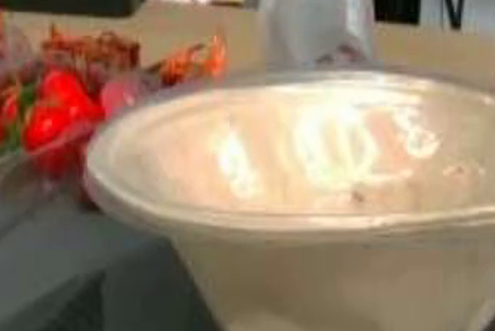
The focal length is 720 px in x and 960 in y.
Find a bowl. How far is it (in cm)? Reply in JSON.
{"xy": [363, 270], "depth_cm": 24.1}
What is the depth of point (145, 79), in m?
0.477
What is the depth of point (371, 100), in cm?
35.9
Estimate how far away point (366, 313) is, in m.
0.255
